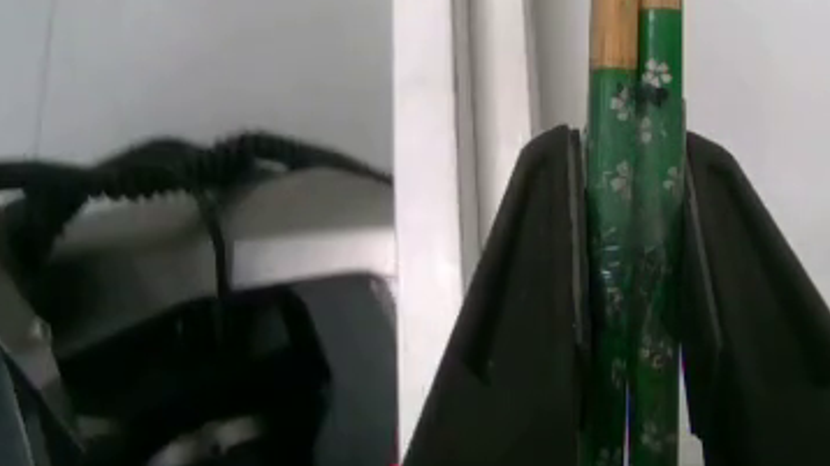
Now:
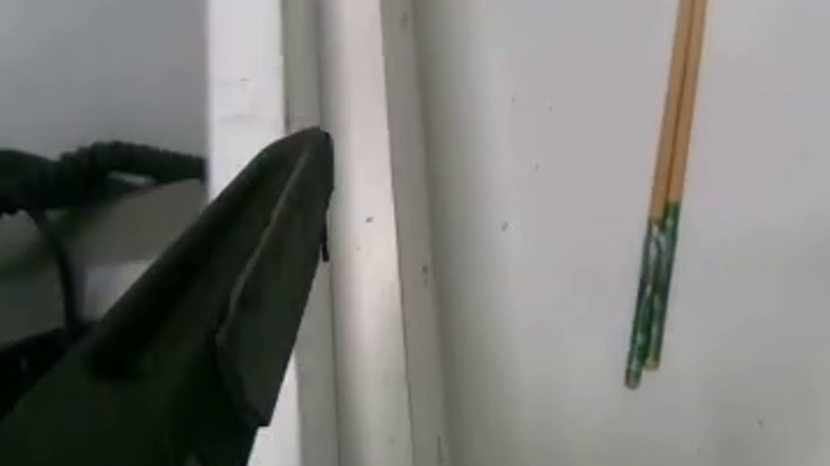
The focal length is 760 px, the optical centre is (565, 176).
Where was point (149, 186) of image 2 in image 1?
[284, 171]
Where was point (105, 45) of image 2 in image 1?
[244, 48]
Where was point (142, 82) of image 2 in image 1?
[276, 81]
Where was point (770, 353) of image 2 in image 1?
out of view
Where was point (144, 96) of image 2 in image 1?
[277, 94]
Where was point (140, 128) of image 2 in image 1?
[273, 123]
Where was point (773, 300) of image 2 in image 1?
out of view
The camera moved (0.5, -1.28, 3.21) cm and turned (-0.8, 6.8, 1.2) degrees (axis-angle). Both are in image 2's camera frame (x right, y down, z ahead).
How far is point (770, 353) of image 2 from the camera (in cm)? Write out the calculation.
In image 1: out of view, so can't triangulate
Estimated depth ≈ 33.3 cm
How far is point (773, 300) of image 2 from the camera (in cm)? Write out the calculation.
In image 1: out of view, so can't triangulate
Estimated depth ≈ 33.9 cm
